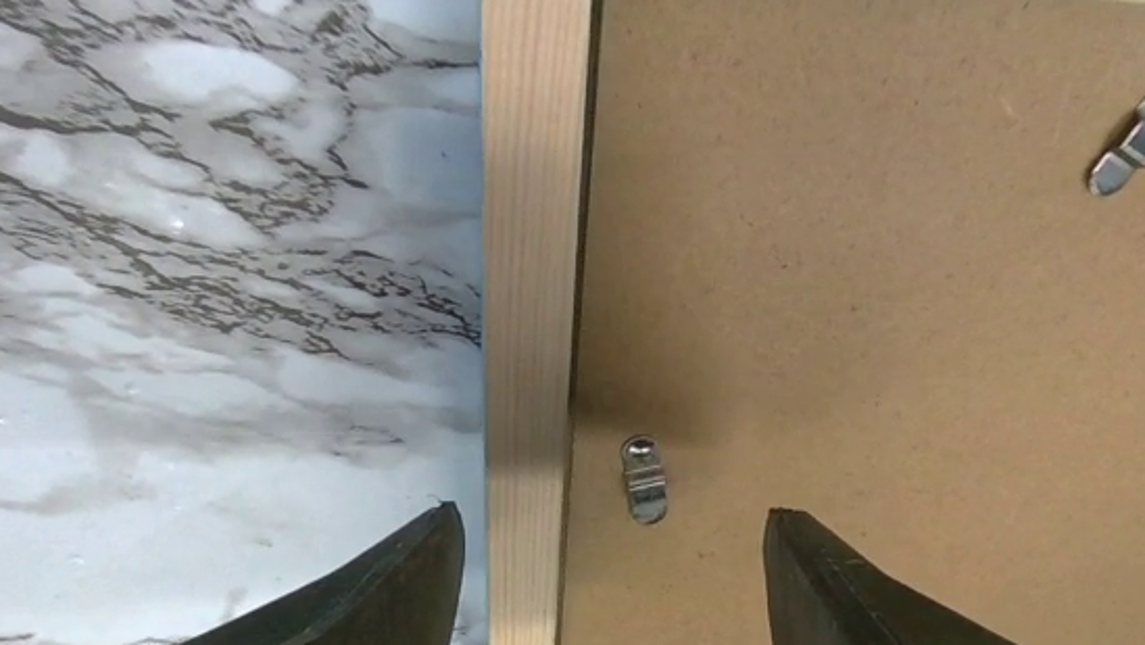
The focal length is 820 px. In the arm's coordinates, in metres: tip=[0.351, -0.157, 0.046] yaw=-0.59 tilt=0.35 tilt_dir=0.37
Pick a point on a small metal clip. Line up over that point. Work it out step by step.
Small metal clip: at (641, 460)
Going straight down, the gripper lands at: (598, 449)
Offset right in the picture: about 0.009 m
Offset up in the picture: about -0.004 m
Picture right, in the arm's axes = (cos(yaw), sin(yaw)) = (cos(-0.59), sin(-0.59)) = (0.831, -0.556)
Picture up, in the arm's axes = (-sin(yaw), cos(yaw)) = (0.556, 0.831)
Move = offset right * picture right + offset up * picture up = 0.009 * (0.831, -0.556) + (-0.004) * (0.556, 0.831) = (0.005, -0.008) m
Target = tip + move = (0.351, -0.157) + (0.005, -0.008) = (0.356, -0.165) m
Length of the move = sqrt(0.005^2 + (-0.008)^2) = 0.009 m
Lined up already (within 0.02 m)? 0.009 < 0.02, so yes
